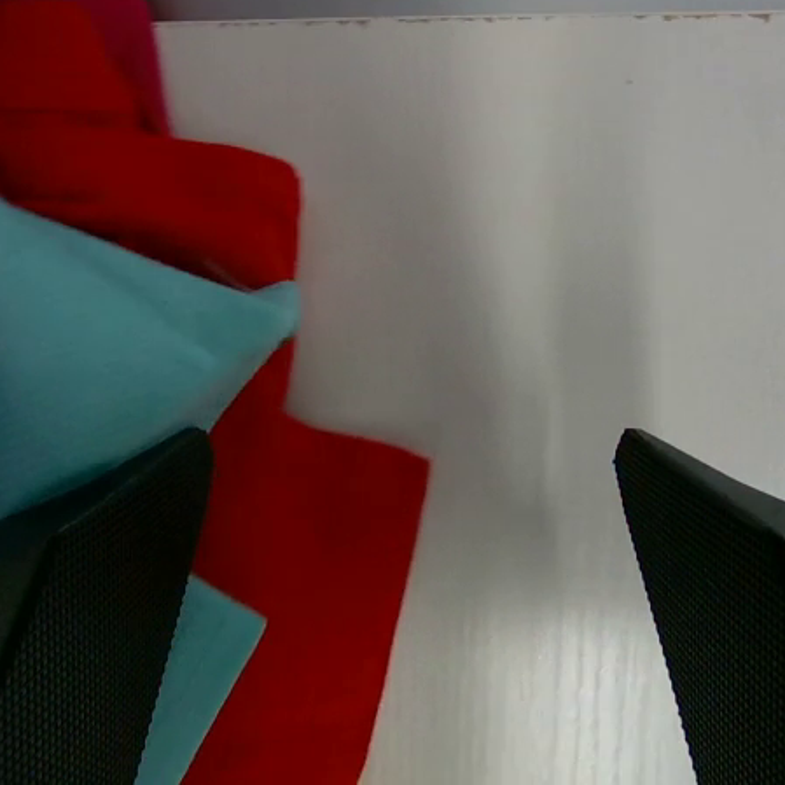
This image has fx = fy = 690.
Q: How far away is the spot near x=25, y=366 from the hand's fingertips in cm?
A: 7.6 centimetres
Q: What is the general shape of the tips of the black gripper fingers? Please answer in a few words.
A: Tapered with rounded tips
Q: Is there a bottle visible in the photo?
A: No, there is not.
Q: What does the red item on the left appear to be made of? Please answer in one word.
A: Fabric
